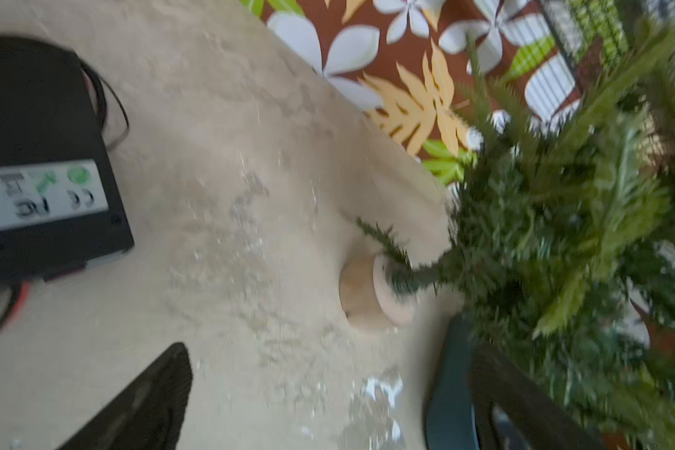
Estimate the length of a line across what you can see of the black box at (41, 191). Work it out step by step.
Actual size ≈ 14.5 cm
Opposite edges: (7, 35), (61, 276)
Size in the image = √((61 − 7)² + (276 − 35)²) = 247 px
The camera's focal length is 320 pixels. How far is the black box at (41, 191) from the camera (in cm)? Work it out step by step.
Depth = focal length × actual size ÷ size in the image = 320 × 14.5 ÷ 247 = 18.8 cm
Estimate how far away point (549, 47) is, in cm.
47.5
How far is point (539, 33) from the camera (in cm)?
46.0
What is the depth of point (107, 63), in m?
0.265
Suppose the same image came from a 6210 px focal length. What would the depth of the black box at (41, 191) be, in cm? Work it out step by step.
Depth = focal length × actual size ÷ size in the image = 6210 × 14.5 ÷ 247 = 364.6 cm
